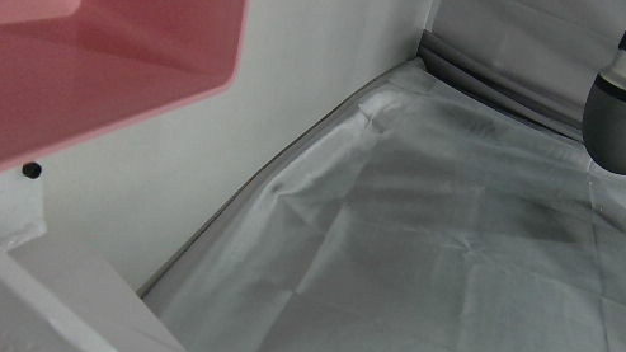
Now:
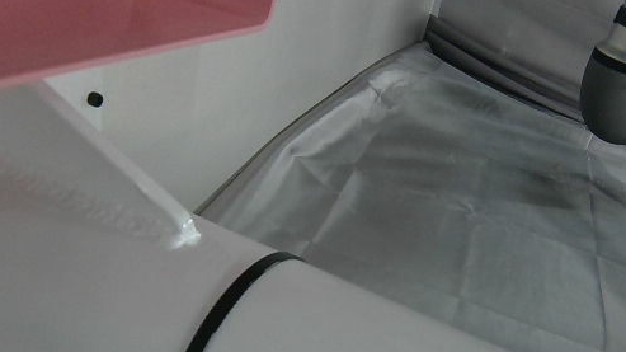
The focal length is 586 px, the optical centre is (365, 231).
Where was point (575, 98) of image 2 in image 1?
[576, 119]
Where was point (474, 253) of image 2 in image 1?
[471, 299]
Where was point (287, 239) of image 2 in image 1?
[269, 290]
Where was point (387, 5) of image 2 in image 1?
[379, 25]
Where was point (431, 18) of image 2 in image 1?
[424, 33]
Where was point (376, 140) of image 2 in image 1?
[367, 170]
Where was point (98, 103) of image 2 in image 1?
[36, 174]
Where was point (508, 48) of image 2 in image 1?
[505, 66]
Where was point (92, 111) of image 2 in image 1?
[28, 183]
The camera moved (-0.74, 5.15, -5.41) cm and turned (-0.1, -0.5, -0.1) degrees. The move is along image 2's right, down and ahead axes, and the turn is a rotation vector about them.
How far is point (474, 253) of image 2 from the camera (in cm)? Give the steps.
In image 1: (471, 299)
Lens distortion: small
Corrected for the turn = (471, 299) rotated by (0.1, 0.5, 0.1) degrees = (476, 298)
Disparity in y = 298 - 253 = 45 px
Pixels from centre = 298 - 231 = 67 px
Depth = (focal length · move down - pixels from centre · move ahead) / disparity = (586 · 5.15 - 67 · (-5.41)) / 45 = (3017.9 - (-362.47)) / 45 = 3380.37 / 45 = 75.1 cm
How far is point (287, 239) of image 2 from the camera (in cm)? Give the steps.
In image 1: (269, 290)
Lens distortion: small
Corrected for the turn = (269, 290) rotated by (0.1, 0.5, 0.1) degrees = (274, 289)
Disparity in y = 289 - 239 = 50 px
Pixels from centre = 289 - 231 = 58 px
Depth = (focal length · move down - pixels from centre · move ahead) / disparity = (586 · 5.15 - 58 · (-5.41)) / 50 = (3017.9 - (-313.78)) / 50 = 3331.68 / 50 = 66.6 cm
